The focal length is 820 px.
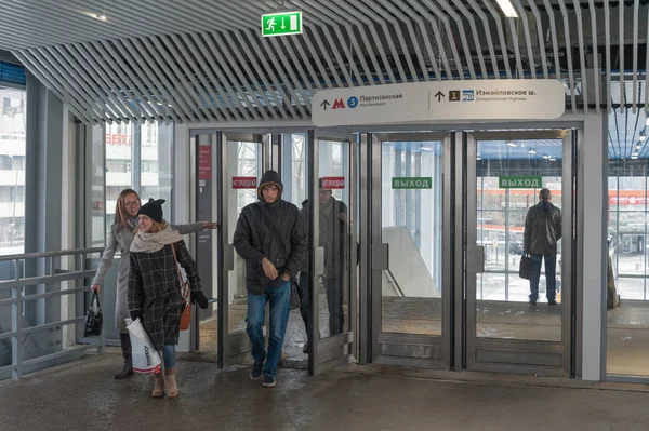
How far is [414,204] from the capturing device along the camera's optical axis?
24.4 feet

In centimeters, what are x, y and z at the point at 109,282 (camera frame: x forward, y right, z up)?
(870, -228, -71)

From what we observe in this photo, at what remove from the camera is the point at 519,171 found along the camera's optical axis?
7.19 m

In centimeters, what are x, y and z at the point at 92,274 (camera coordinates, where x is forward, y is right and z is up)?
(798, -226, -58)

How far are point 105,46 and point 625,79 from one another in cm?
461

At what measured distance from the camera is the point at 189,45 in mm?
7312

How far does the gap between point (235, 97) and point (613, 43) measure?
134 inches

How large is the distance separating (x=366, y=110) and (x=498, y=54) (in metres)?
1.37

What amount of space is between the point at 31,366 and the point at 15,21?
340 centimetres

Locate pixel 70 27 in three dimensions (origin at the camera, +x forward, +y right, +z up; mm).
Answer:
(6980, -2164, 1606)

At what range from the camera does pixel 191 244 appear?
8.27m

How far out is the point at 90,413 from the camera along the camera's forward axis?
20.0 feet

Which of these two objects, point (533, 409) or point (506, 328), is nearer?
point (533, 409)

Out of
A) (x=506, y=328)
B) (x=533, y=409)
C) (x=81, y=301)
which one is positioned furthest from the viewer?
(x=81, y=301)

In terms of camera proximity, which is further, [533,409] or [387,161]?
[387,161]

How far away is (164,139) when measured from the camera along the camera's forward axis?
9211mm

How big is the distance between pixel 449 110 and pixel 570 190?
1541mm

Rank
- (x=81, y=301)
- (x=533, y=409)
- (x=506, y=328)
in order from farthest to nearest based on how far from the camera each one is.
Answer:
(x=81, y=301) → (x=506, y=328) → (x=533, y=409)

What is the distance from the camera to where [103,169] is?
8961 millimetres

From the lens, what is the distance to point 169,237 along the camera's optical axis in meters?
6.25

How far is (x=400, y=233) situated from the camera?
24.7ft

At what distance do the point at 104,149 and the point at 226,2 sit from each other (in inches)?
135
